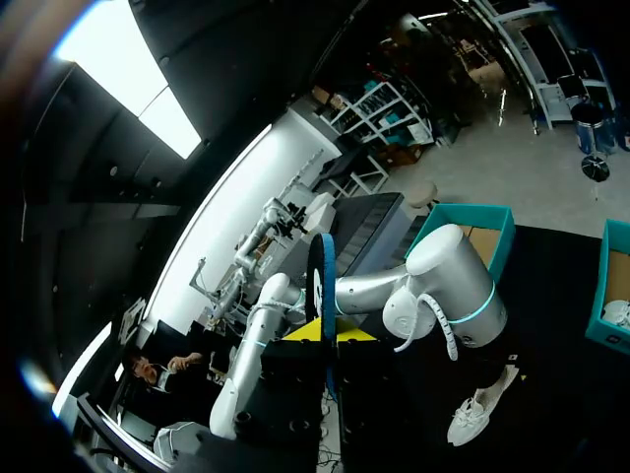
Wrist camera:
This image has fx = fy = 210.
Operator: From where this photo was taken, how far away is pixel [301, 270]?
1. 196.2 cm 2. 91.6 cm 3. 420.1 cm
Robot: 1
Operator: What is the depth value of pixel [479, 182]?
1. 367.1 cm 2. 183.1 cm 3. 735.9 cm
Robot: 2
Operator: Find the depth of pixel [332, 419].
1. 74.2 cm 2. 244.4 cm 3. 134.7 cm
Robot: 3
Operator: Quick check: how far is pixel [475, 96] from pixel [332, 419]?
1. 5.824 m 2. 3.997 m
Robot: 1
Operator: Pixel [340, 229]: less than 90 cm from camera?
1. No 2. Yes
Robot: 1
